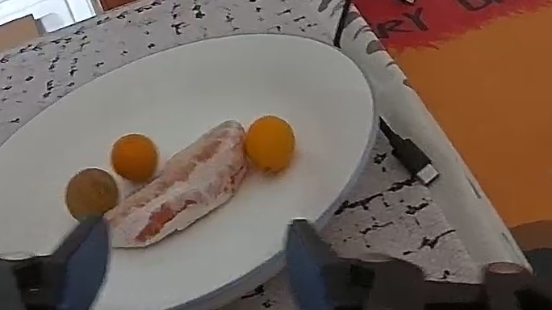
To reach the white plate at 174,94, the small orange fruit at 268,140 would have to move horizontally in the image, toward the left.
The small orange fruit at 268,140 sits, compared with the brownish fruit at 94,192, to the right in the photo.
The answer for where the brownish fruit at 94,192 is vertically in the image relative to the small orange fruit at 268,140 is down.
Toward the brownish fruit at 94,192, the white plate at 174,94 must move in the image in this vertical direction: down.
